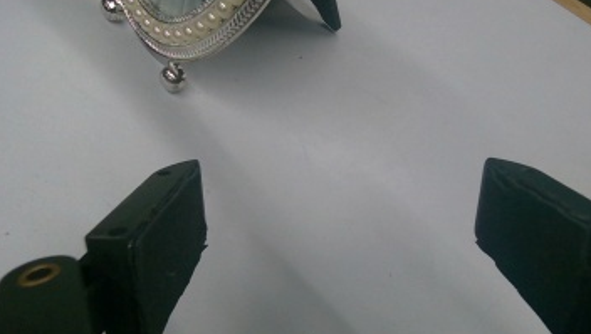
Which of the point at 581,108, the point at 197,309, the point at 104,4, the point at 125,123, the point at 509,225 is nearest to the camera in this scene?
the point at 509,225

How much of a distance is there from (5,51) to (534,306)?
216 mm

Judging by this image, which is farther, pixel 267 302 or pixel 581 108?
pixel 581 108

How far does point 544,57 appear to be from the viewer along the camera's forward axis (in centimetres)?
27.0

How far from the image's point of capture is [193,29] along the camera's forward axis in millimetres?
147

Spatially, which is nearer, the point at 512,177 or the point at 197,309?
the point at 512,177

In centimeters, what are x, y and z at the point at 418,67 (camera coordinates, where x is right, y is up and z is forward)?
(7.8, 6.2, 22.4)

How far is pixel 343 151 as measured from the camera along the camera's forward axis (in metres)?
0.175

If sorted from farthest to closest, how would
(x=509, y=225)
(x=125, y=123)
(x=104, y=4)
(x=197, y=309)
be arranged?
(x=104, y=4)
(x=125, y=123)
(x=197, y=309)
(x=509, y=225)

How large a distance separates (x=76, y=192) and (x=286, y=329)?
0.092 metres

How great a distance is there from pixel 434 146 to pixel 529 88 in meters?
0.111

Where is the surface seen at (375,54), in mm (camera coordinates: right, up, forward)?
(49, 70, 222)

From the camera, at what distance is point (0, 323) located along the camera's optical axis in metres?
0.052

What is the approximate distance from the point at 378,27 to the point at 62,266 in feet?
0.745

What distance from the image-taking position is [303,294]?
0.136 metres

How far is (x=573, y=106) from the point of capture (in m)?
0.244

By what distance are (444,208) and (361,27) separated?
0.426 feet

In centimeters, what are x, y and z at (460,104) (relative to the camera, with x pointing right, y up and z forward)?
(10.0, 3.7, 21.5)

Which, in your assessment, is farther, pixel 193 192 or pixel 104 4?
pixel 104 4

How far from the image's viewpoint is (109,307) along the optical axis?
0.215ft

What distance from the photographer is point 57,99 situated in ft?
0.516

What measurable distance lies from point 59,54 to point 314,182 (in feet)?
0.431

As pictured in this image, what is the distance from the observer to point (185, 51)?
0.156 meters
